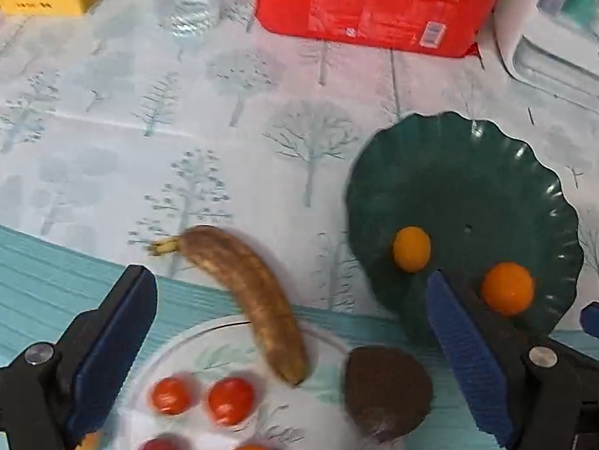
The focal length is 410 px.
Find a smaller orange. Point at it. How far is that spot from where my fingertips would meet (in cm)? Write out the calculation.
Where the fingertips would meet: pixel (286, 270), depth: about 13.1 cm
Smaller orange: pixel (412, 249), depth: about 30.3 cm
Ahead = object depth - fingertip depth = 30.3 - 13.1 = 17.2 cm
Right of the fingertips: about 9.8 cm
Down from the fingertips: about 3.1 cm
Straight-line distance = sqrt(ahead^2 + right^2 + down^2) = sqrt(17.2^2 + 9.8^2 + 3.1^2) = 20.0 cm
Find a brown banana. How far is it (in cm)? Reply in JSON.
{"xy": [249, 299], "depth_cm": 27.3}
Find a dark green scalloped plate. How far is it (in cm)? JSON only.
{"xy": [488, 172], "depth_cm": 37.8}
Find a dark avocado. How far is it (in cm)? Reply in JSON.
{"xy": [389, 391], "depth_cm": 22.0}
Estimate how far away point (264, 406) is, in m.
0.26
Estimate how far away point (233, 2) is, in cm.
53.3
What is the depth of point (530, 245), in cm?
33.2
